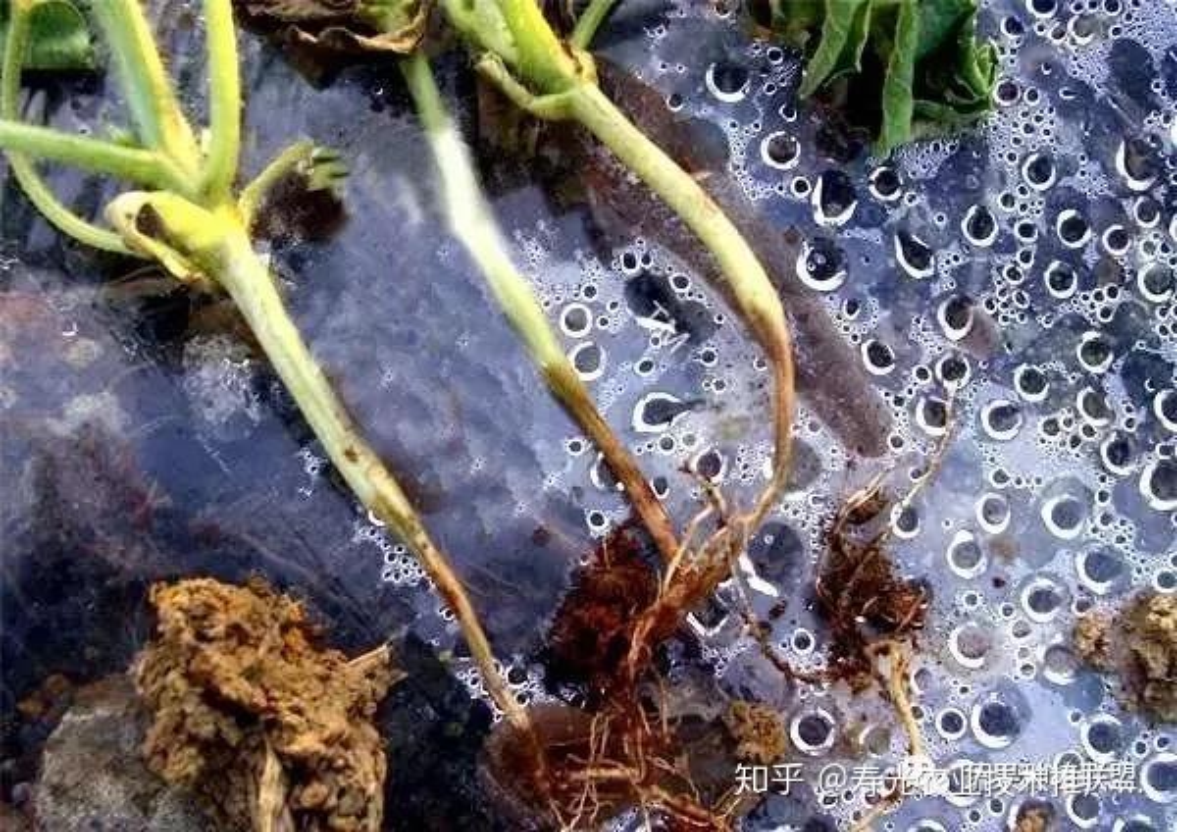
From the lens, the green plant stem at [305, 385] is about 38 cm away.
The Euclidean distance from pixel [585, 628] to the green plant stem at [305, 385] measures 6 cm.
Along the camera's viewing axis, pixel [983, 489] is 41 cm out.
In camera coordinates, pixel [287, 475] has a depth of 41 cm.
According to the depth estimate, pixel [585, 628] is 40 cm from the camera.
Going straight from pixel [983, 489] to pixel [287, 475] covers 12 cm.
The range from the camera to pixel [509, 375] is 41 cm.
